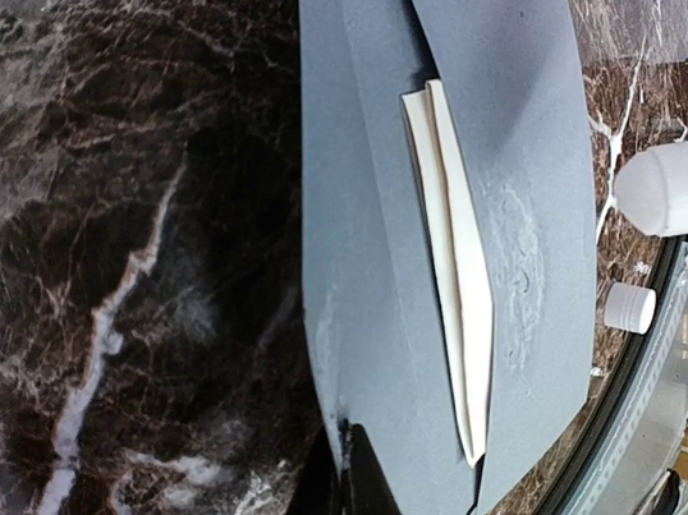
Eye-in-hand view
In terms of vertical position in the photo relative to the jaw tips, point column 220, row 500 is further down.
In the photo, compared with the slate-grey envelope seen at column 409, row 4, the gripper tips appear lower.
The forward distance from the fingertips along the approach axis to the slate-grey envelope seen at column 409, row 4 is 0.050 meters.
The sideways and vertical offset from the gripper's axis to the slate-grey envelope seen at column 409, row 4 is 0.017 meters right and 0.093 meters up.
